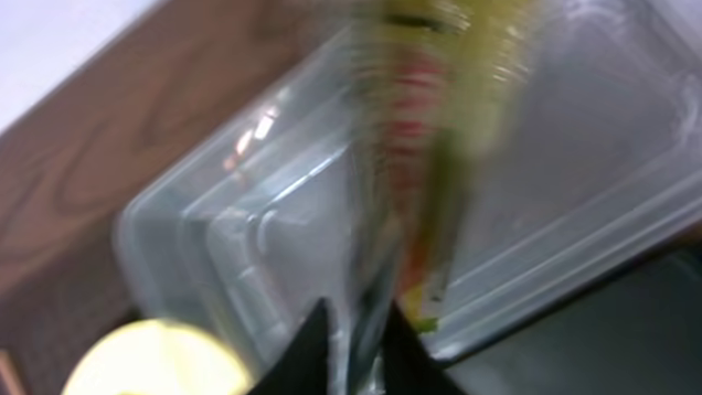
Camera distance of the point at (28, 376) in cm?
30.6 centimeters
Find the difference in distance from the camera, the point at (160, 19) versus the point at (434, 241). Give it in cm.
8.6 centimeters
Report the depth value at the point at (217, 184). Give it in cm.
27.8 centimeters
Range to the point at (224, 134) in cm?
28.6 centimeters
I want to know how far the point at (192, 331) is from the camera. Give it in cm.
25.0 centimeters
